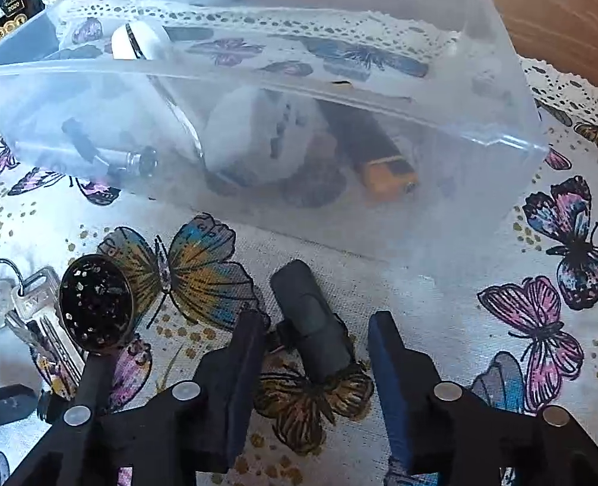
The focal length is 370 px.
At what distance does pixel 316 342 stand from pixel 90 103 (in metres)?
0.12

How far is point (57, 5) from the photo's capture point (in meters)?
0.16

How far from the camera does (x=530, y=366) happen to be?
11.3 centimetres

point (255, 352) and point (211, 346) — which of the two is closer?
point (255, 352)

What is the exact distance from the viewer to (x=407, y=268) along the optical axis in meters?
0.14

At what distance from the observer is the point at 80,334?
0.368 ft

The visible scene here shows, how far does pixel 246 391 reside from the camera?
3.40 inches

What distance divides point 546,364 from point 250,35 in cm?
28.3

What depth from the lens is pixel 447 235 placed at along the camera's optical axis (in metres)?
0.11

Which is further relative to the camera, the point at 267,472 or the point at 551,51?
the point at 551,51

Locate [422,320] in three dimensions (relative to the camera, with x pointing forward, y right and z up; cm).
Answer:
(12.6, 4.5, -2.9)

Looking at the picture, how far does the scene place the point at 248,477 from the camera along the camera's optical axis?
98 millimetres

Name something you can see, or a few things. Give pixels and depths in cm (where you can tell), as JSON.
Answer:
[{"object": "clear bin", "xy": [448, 196]}, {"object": "black cylinder", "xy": [309, 310], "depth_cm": 12.5}]

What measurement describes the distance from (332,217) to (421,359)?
5.9 cm

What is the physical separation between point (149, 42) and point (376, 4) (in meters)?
0.15

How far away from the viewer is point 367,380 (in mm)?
116

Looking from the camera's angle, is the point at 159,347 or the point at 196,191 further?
the point at 196,191

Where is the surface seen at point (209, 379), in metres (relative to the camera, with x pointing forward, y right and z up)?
(0.085, -0.022, -0.034)
